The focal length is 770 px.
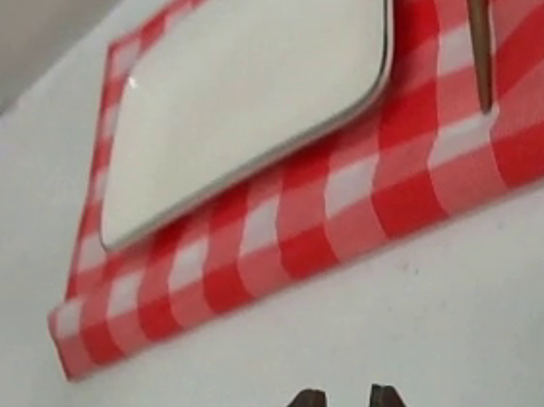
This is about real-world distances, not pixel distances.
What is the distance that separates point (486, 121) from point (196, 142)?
0.747 ft

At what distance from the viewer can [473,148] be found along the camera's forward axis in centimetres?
30.8

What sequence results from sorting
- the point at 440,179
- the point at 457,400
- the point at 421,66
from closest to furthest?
1. the point at 457,400
2. the point at 440,179
3. the point at 421,66

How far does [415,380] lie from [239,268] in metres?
0.130

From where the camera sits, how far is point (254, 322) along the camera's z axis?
0.413 metres

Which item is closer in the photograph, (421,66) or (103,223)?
(421,66)

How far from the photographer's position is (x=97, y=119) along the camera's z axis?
0.651 metres

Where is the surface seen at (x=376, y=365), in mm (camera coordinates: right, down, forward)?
(46, 72, 333)

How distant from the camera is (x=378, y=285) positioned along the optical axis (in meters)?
0.351

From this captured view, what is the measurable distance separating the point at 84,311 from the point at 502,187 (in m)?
0.316

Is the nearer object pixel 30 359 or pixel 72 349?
pixel 72 349

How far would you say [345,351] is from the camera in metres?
0.351

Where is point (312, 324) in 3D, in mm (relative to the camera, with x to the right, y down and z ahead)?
(20, 60, 376)

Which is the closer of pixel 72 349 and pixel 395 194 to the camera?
pixel 395 194

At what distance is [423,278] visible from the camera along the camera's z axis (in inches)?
13.06

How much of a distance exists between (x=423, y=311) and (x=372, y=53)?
0.413 feet

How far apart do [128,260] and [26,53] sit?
0.436 metres

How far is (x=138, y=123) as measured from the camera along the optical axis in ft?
1.810

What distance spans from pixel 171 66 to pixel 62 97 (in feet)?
0.874

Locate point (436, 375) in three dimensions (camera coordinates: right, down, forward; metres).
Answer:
(0.068, 0.070, 0.305)

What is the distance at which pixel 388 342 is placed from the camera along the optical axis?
0.333m

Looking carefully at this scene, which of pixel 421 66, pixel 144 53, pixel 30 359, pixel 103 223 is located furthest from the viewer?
pixel 30 359

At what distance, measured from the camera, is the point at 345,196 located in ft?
1.184
